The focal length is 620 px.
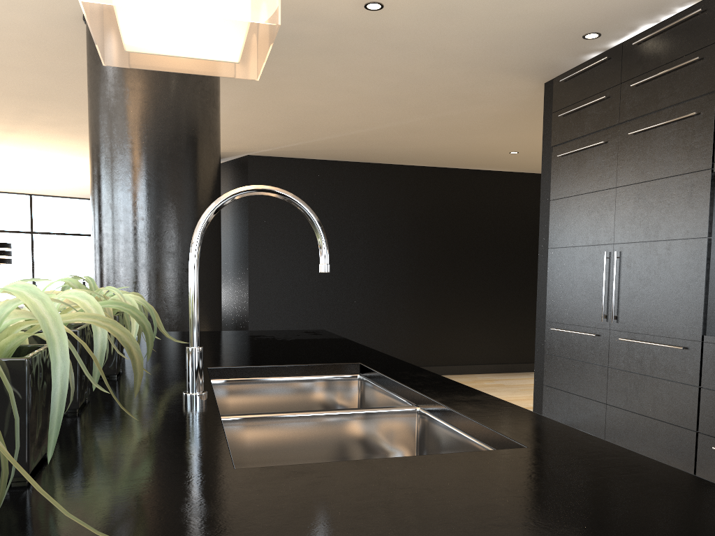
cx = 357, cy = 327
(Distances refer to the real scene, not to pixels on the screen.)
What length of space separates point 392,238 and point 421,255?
0.46m

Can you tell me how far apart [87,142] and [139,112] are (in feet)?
12.6

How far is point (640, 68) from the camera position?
3539mm

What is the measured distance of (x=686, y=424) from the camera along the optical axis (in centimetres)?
325

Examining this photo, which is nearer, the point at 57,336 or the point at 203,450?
the point at 57,336

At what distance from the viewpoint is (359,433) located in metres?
1.28

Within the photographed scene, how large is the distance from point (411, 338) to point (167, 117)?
5.11 meters

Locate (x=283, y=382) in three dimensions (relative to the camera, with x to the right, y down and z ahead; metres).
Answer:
(-0.20, 0.15, 1.69)

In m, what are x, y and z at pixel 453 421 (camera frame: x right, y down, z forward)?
(0.18, 0.18, 1.15)

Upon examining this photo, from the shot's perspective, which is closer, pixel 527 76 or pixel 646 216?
pixel 646 216

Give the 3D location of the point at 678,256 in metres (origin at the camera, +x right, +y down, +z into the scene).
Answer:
(1.71, -0.38, 3.29)

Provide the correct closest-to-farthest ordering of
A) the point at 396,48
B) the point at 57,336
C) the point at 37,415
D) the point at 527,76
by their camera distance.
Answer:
the point at 57,336 → the point at 37,415 → the point at 396,48 → the point at 527,76

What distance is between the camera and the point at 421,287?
8066 mm

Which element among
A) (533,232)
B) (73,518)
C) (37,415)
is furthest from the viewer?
(533,232)

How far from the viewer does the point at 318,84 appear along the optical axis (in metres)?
4.61

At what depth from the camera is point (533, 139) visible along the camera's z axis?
6377 mm

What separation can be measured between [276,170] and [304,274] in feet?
4.24

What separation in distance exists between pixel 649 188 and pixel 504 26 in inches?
48.4

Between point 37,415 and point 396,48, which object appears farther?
point 396,48

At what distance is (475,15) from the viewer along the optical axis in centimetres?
335

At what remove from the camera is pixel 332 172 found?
300 inches

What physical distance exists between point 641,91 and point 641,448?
6.75 ft

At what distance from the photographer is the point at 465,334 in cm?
830
